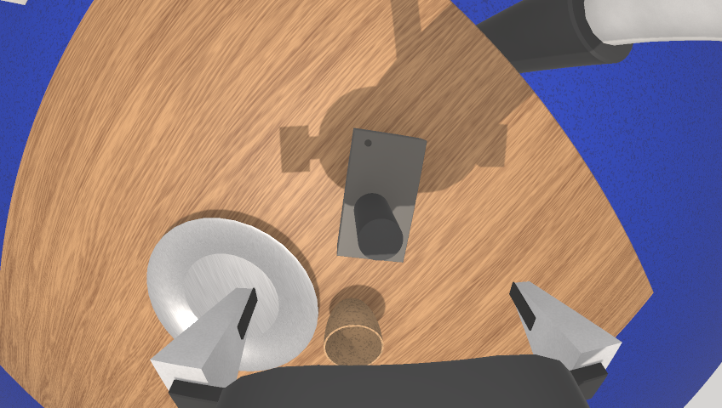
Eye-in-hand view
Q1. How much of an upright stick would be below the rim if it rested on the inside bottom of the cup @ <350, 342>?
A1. 4.8 centimeters

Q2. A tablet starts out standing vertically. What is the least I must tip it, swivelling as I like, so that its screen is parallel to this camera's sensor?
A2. 73°

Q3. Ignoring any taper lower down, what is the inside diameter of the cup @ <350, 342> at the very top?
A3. 4.4 centimeters

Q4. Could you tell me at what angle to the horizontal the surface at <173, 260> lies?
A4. 13°

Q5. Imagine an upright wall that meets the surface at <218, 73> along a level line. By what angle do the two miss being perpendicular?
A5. 0°

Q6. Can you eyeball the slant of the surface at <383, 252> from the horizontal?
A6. 0°

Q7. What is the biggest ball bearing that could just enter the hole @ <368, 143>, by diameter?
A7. 0.5 centimeters

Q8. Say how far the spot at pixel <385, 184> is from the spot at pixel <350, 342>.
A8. 14.5 centimeters

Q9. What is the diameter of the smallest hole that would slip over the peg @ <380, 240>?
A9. 2.6 centimeters

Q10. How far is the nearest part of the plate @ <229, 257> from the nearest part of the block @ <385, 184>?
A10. 3.0 centimeters

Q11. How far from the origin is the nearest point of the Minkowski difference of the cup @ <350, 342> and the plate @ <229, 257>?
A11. 1.0 centimeters

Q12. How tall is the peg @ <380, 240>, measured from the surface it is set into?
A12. 5.7 centimeters

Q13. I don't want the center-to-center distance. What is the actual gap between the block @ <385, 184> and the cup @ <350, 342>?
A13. 4.3 centimeters

